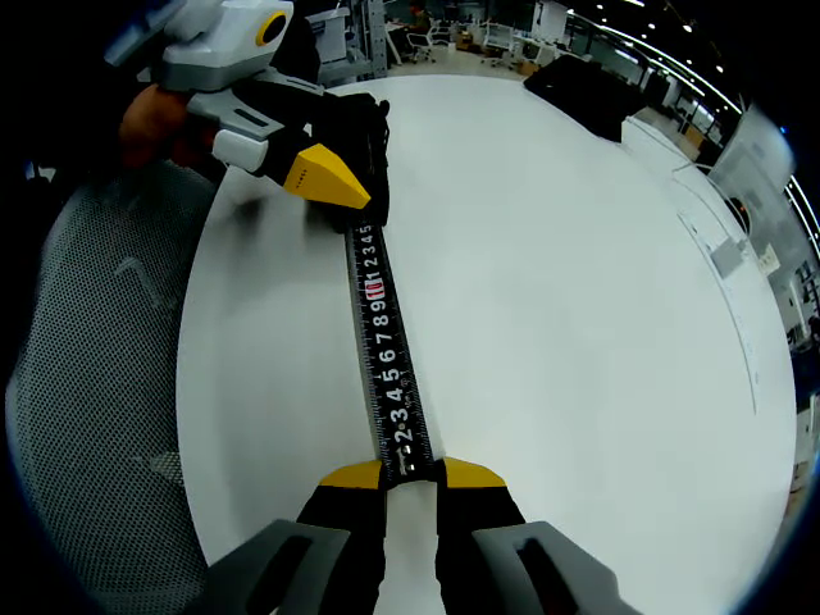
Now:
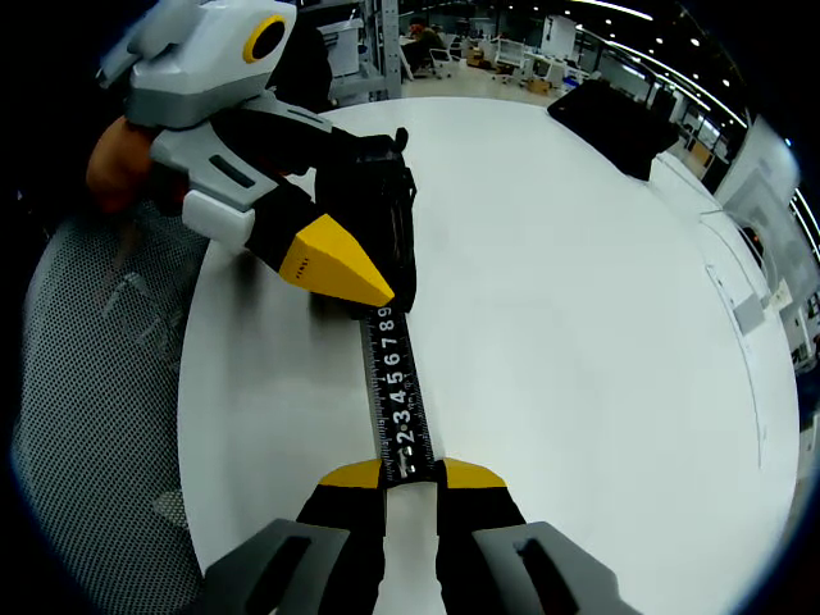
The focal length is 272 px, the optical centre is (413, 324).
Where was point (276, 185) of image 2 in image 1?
[283, 126]
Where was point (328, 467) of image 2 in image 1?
[312, 350]
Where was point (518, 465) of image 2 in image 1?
[486, 340]
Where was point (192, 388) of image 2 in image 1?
[195, 308]
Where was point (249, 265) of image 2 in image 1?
[251, 212]
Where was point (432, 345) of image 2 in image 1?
[405, 246]
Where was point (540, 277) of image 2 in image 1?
[500, 199]
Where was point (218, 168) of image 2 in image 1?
[241, 115]
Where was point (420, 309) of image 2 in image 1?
[396, 222]
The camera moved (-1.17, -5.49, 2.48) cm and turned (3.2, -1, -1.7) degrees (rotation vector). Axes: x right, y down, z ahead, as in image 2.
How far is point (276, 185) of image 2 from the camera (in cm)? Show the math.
Same point in image 1: (283, 126)
Lens distortion: too large to triangulate
Estimated depth ≈ 10.2 cm
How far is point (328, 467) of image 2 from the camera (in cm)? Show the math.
Same point in image 1: (312, 350)
Lens distortion: too large to triangulate
Estimated depth ≈ 12.7 cm
